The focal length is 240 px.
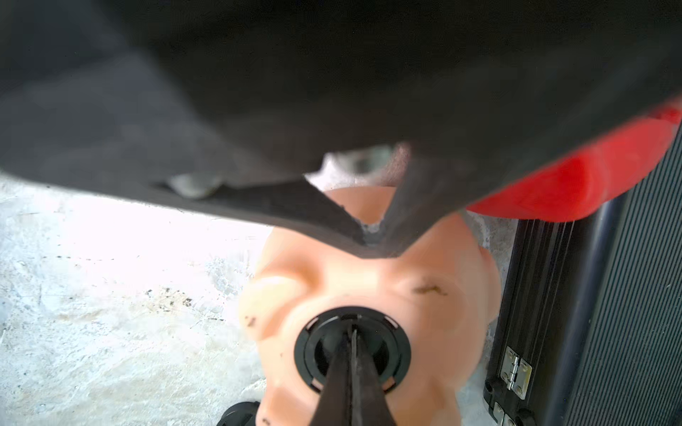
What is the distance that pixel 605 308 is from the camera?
6.83 inches

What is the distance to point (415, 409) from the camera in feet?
0.301

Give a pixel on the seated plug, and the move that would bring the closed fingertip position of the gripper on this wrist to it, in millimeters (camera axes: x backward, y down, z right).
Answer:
(398, 350), offset (8, -3, 18)

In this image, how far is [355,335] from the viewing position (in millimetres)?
89

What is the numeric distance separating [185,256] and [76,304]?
68 millimetres

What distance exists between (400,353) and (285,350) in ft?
0.143

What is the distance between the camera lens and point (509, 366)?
21.0 centimetres

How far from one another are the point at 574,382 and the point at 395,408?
186 mm

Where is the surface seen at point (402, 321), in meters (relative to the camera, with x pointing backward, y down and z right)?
(-0.088, 0.038, 0.020)

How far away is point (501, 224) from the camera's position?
0.698 feet

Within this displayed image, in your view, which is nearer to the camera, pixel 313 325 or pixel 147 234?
pixel 313 325

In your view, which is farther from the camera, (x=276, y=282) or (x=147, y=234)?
(x=147, y=234)

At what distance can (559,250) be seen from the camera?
0.578 ft

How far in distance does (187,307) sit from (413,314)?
0.157 m

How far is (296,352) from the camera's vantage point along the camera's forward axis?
91 mm

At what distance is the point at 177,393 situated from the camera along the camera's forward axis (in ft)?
0.574

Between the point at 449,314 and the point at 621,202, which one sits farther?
the point at 621,202

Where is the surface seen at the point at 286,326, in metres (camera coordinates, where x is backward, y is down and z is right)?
(-0.090, 0.041, -0.023)
